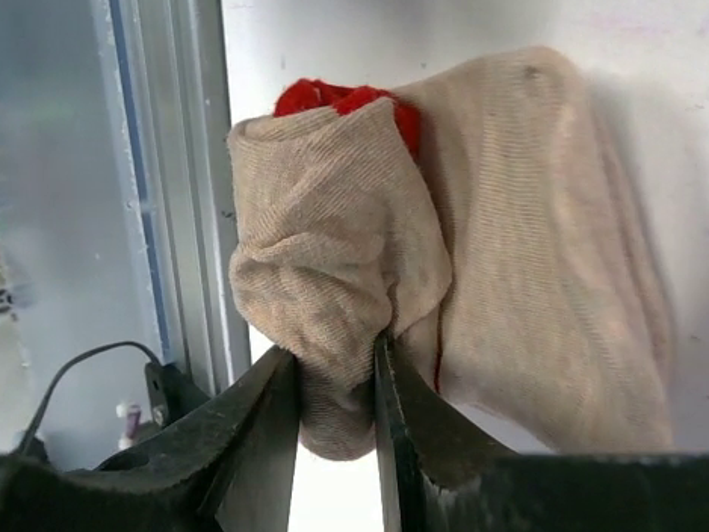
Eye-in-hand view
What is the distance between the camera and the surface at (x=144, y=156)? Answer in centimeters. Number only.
27.1

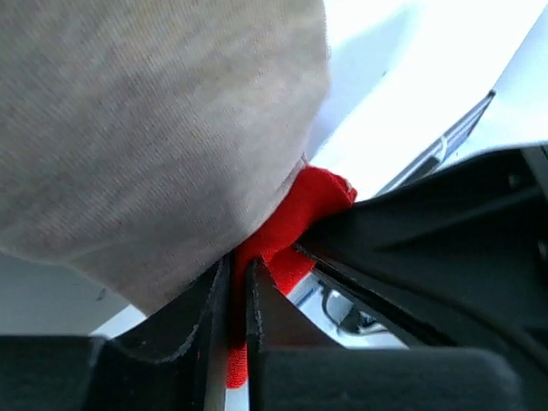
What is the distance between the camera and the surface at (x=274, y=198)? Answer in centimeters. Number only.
14.0

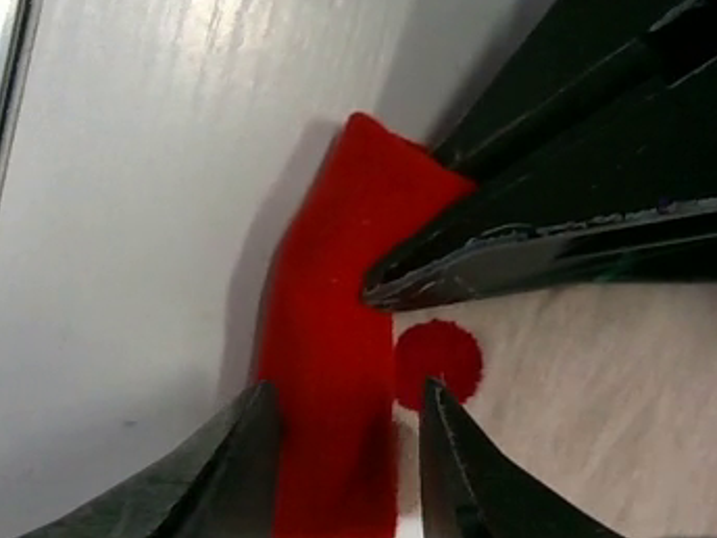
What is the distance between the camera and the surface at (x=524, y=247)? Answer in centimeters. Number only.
14.7

